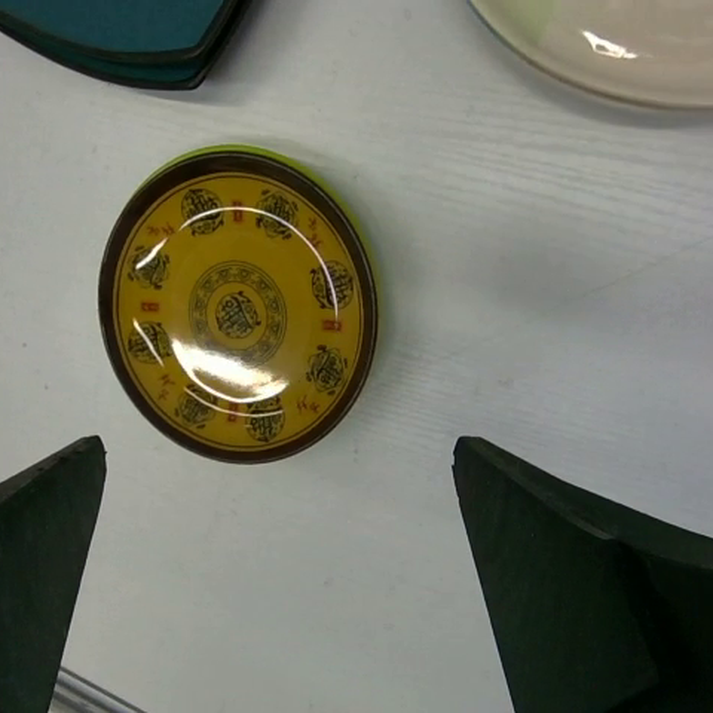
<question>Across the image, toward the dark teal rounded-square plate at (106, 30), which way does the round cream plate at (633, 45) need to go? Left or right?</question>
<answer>Left</answer>
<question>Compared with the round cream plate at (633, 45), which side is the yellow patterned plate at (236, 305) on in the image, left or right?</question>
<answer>Left</answer>
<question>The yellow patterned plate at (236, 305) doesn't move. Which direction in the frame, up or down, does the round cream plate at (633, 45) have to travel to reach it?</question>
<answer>Down</answer>
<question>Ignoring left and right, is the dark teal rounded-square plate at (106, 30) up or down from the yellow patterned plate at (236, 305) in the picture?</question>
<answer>Up</answer>
